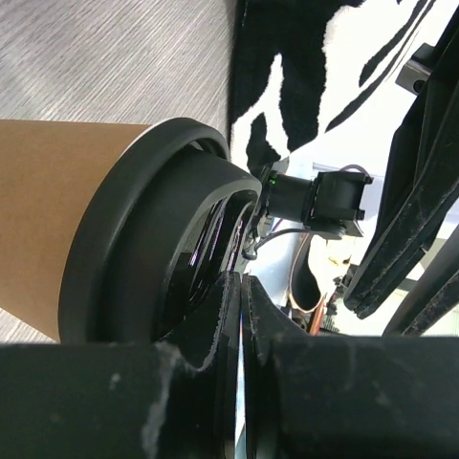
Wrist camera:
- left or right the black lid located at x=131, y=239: Left
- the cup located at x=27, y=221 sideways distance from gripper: 5.8 cm left
